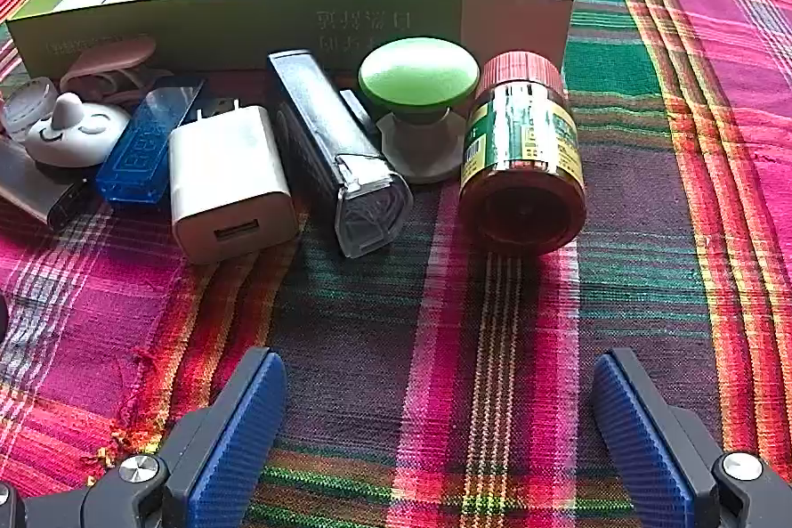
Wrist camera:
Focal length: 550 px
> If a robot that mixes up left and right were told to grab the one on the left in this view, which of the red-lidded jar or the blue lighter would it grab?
the red-lidded jar
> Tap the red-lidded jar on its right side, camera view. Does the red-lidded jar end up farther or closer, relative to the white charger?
closer
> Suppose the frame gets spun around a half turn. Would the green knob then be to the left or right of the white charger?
left
